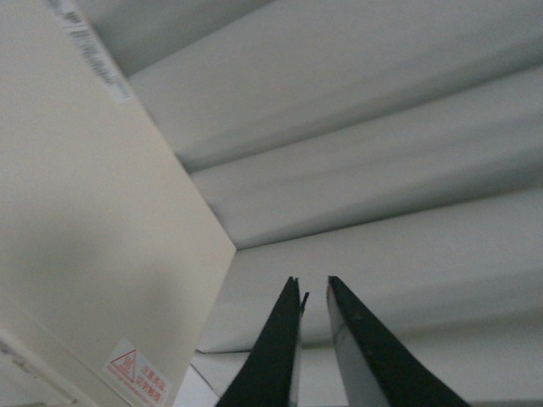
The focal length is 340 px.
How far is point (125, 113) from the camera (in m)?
0.277
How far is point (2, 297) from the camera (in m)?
0.158
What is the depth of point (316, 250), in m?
0.332
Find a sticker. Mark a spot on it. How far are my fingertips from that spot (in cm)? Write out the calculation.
Where the fingertips would meet: pixel (298, 283), depth: about 10.0 cm
Sticker: pixel (129, 368), depth: about 20.7 cm
Forward = object depth - fingertip depth = 20.7 - 10.0 = 10.7 cm
Right of the fingertips: about -9.6 cm
Down from the fingertips: about 7.7 cm
Distance = sqrt(forward^2 + right^2 + down^2) = sqrt(10.7^2 + (-9.6)^2 + 7.7^2) = 16.3 cm
